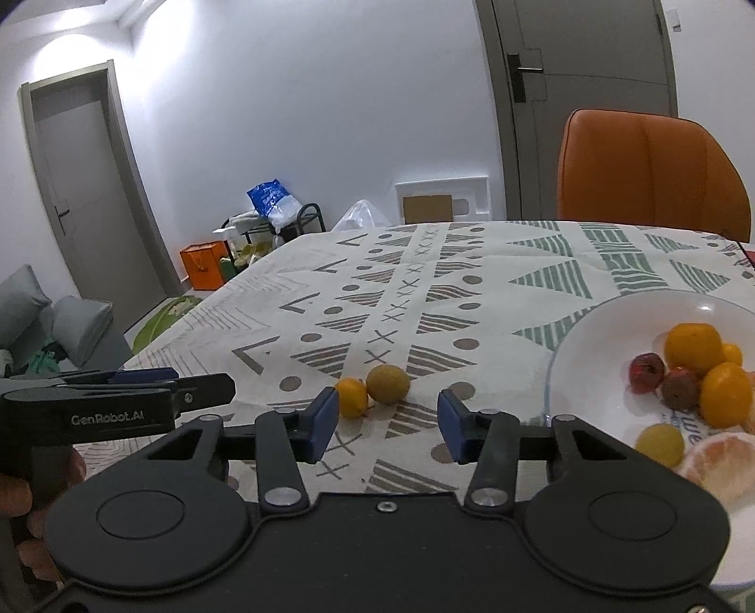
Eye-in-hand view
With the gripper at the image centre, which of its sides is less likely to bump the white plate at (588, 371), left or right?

left

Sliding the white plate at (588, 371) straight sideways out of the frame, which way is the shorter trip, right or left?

right

